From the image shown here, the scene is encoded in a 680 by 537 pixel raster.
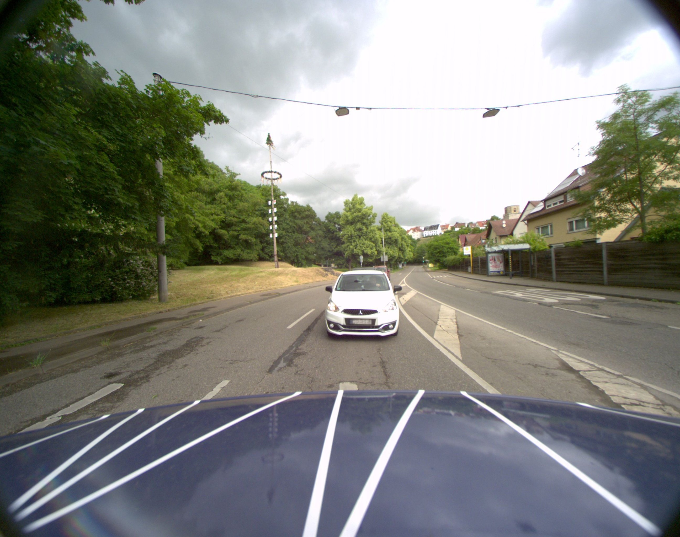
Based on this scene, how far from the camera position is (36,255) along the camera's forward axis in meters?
5.82

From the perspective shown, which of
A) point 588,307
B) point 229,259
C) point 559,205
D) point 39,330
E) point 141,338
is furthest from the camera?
point 229,259

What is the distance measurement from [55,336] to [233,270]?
75.0 ft

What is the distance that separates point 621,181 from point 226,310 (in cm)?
1769

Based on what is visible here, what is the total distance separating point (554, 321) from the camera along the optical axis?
6823mm

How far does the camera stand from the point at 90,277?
813 cm

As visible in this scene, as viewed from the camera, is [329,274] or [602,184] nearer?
[602,184]

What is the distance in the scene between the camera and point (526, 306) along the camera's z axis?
30.2 ft

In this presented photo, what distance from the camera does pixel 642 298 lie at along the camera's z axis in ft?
27.9

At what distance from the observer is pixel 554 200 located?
26.8 metres

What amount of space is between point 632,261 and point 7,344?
2092cm

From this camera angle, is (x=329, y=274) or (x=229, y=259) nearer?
(x=329, y=274)

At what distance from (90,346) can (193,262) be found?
3779 cm

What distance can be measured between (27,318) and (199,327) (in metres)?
4.43

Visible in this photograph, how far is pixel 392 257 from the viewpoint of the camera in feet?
193

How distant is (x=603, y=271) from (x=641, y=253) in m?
1.81

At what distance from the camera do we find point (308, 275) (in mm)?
26650

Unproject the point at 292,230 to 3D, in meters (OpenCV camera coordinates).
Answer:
(-10.52, -8.92, 51.74)

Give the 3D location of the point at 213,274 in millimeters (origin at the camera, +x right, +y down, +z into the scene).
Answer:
(-12069, 310, 22531)

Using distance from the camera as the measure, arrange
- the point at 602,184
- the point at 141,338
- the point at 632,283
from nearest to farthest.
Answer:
the point at 141,338, the point at 632,283, the point at 602,184

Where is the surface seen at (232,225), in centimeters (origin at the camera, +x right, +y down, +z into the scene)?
(-1872, -778, 4116)

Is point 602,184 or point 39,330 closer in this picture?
point 39,330

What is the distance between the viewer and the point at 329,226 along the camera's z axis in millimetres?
62025
